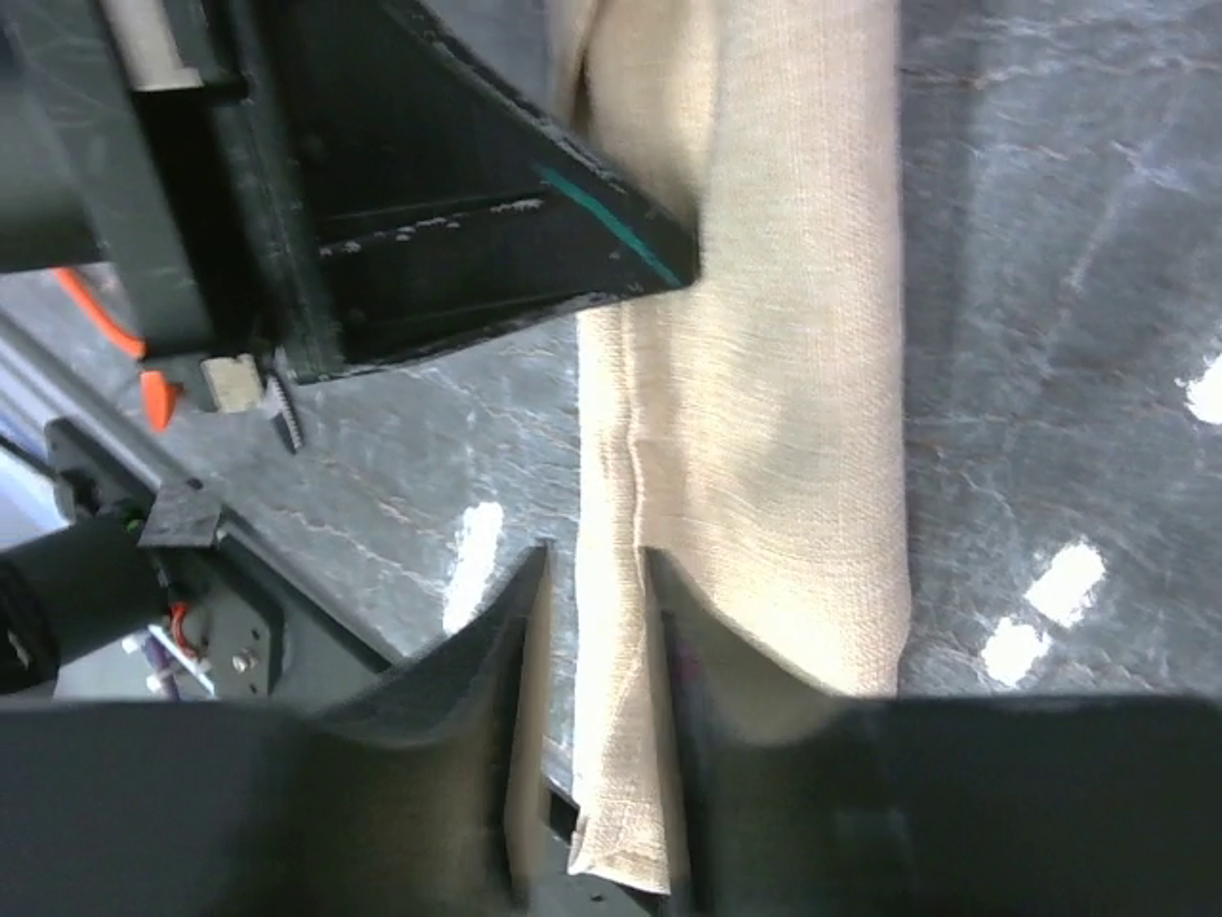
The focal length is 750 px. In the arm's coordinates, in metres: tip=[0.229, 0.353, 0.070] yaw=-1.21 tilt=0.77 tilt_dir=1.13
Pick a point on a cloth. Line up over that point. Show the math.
Cloth: pixel (745, 428)
Spot straight below the gripper: (696, 496)
Offset right in the picture ~ 0.013 m
Offset up in the picture ~ 0.020 m
Picture right, in the arm's axes = (cos(yaw), sin(yaw)) = (cos(-1.21), sin(-1.21)) = (0.353, -0.936)
Picture up, in the arm's axes = (-sin(yaw), cos(yaw)) = (0.936, 0.353)
Move = offset right * picture right + offset up * picture up = 0.013 * (0.353, -0.936) + 0.020 * (0.936, 0.353) = (0.023, -0.005) m
Goal = tip + move = (0.229, 0.353) + (0.023, -0.005) = (0.252, 0.348) m
Distance to move = sqrt(0.023**2 + (-0.005)**2) = 0.024 m
Lined up before moving (within 0.02 m)? 0.024 >= 0.02, so no
